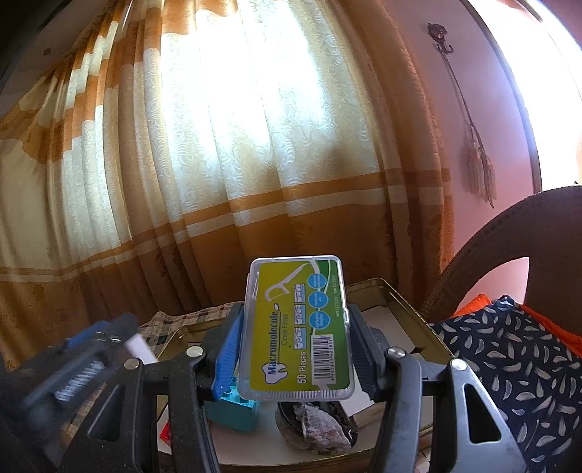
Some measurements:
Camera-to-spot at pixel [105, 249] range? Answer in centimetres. 72.6 cm
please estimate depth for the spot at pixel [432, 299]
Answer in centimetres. 34.4 cm
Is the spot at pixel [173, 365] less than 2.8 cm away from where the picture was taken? no
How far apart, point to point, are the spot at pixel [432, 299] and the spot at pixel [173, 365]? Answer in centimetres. 40.9 cm
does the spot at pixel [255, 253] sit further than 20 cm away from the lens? yes
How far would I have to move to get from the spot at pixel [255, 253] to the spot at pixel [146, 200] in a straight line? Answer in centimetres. 41.4 cm
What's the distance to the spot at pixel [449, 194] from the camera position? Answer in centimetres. 42.7 cm
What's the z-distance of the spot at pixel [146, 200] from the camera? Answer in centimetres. 58.5 cm
